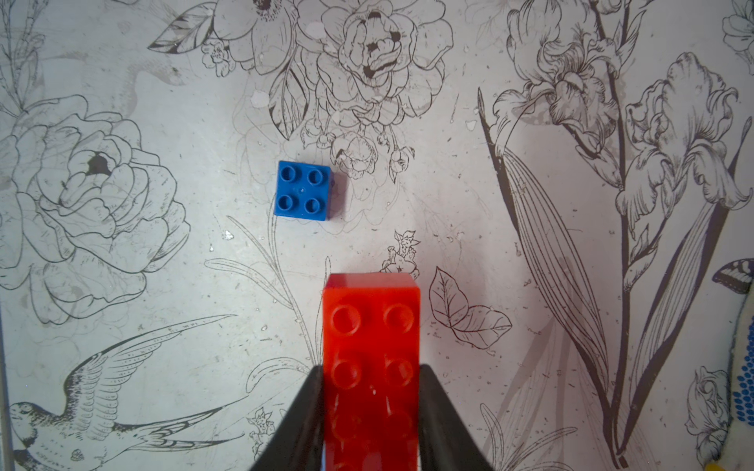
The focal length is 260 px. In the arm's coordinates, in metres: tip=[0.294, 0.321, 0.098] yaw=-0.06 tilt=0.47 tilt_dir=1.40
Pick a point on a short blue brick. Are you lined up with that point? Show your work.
Short blue brick: pixel (302, 197)
Spot straight below the gripper: (372, 381)
Gap right in the image ≈ -0.039 m
Gap up in the image ≈ 0.070 m
Image right, in the arm's axes = (cos(yaw), sin(yaw)) = (cos(-0.06), sin(-0.06)) = (0.998, -0.060)
Image up, in the arm's axes = (-sin(yaw), cos(yaw)) = (0.060, 0.998)
Move = gap right * image right + gap up * image up = -0.039 * (0.998, -0.060) + 0.070 * (0.060, 0.998) = (-0.035, 0.072) m
Target = tip + move = (0.294, 0.321) + (-0.035, 0.072) = (0.259, 0.393) m
Length of the move = sqrt((-0.035)^2 + 0.072^2) = 0.080 m
Lined up (within 0.02 m)? 0.080 >= 0.02, so no
